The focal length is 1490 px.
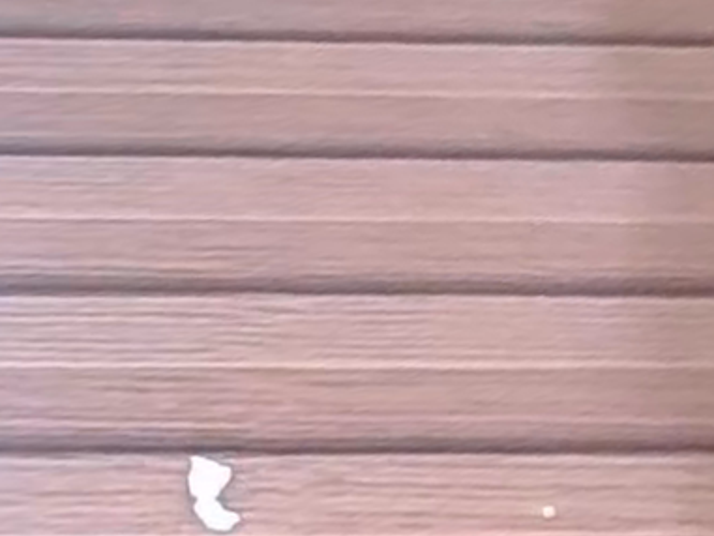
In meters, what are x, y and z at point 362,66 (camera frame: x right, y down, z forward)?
(0.002, -0.055, 0.400)

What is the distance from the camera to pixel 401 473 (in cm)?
33.0

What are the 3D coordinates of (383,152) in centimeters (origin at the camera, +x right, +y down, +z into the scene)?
(0.7, -3.0, 38.4)

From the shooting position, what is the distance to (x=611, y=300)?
0.364 m

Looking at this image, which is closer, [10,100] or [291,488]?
[291,488]

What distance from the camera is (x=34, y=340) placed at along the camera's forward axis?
1.121 ft

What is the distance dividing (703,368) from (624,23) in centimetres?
11.5

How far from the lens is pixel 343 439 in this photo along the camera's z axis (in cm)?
33.4

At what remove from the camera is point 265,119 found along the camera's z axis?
1.277 ft

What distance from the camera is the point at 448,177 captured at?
38.0 centimetres

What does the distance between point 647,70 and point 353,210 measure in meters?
0.099

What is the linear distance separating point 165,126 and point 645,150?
0.413 ft

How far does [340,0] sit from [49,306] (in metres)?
0.128

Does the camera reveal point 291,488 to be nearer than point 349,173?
Yes

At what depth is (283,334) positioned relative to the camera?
1.145 ft

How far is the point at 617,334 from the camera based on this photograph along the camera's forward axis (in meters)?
0.358

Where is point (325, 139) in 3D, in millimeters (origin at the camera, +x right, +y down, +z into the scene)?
(-8, -33, 386)

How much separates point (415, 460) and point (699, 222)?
10.3 cm

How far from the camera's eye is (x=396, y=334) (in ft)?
1.159

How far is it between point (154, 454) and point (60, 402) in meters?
0.025

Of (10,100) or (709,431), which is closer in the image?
(709,431)
